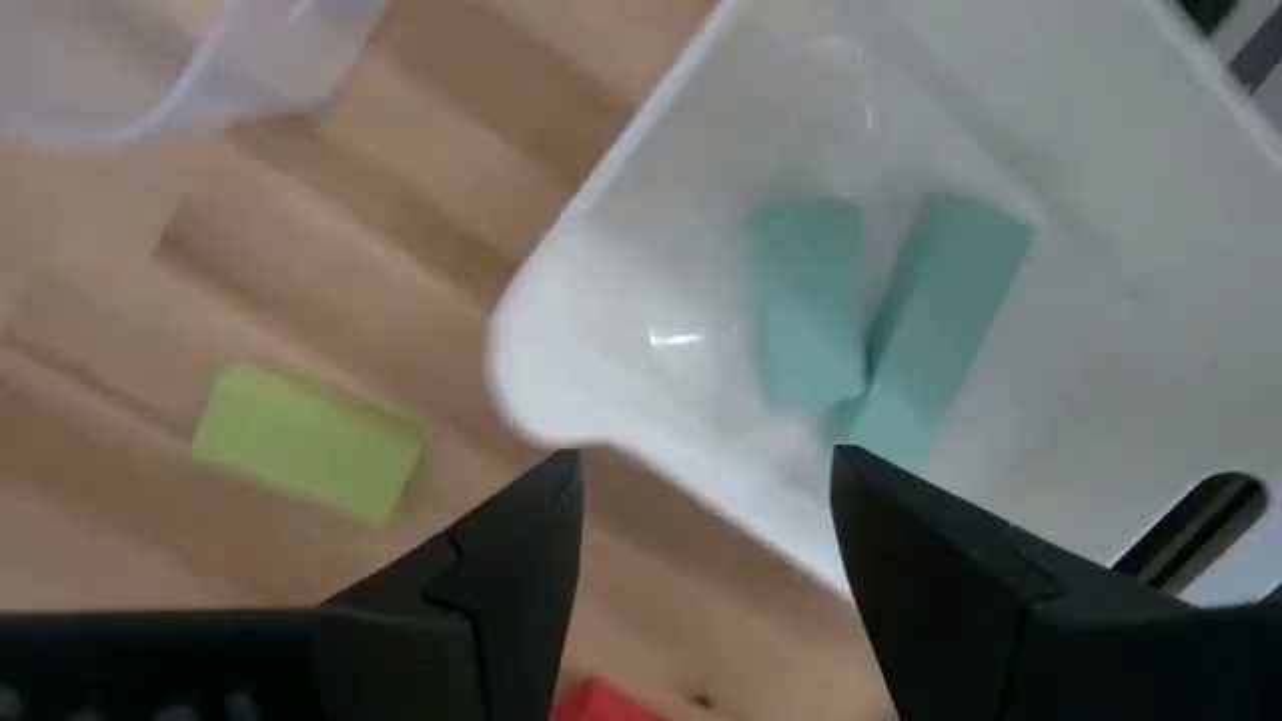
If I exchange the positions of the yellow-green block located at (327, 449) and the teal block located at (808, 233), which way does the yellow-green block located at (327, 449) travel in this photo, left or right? right
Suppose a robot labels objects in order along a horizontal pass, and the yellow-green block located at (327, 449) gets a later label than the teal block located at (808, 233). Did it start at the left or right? right
